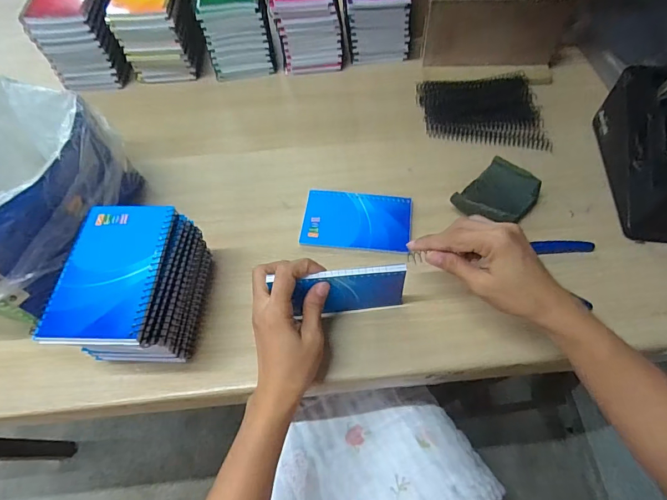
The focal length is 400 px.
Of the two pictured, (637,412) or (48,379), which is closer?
(637,412)

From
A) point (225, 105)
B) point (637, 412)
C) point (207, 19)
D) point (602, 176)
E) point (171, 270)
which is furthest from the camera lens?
point (225, 105)

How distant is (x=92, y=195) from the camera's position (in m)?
0.444

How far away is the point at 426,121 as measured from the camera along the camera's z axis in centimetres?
57.1

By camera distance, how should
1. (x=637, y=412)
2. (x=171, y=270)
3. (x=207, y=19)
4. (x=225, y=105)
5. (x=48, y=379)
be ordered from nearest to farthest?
(x=637, y=412), (x=171, y=270), (x=48, y=379), (x=207, y=19), (x=225, y=105)

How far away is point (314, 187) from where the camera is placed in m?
0.521

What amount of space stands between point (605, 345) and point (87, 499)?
143.4 cm

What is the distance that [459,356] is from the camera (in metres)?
0.401

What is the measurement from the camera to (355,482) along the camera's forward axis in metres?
0.487

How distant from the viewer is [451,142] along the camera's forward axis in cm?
55.0

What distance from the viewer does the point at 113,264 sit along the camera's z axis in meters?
0.360

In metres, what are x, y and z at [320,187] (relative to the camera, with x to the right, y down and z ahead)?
(-0.016, -0.082, 0.522)

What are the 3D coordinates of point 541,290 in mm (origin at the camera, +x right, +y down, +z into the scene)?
(170, 33, 319)

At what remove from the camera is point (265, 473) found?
1.100 feet

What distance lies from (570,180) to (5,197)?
0.615 metres

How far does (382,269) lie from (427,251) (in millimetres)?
44

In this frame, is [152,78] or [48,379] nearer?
[48,379]

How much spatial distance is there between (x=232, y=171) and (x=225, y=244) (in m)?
0.119

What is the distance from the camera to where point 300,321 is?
37.0cm

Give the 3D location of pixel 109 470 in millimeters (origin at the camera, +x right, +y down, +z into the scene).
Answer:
(-662, 654, 1213)

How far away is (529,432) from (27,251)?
4.261 feet

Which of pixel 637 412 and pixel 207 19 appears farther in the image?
pixel 207 19

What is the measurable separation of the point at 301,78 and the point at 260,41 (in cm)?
8.2
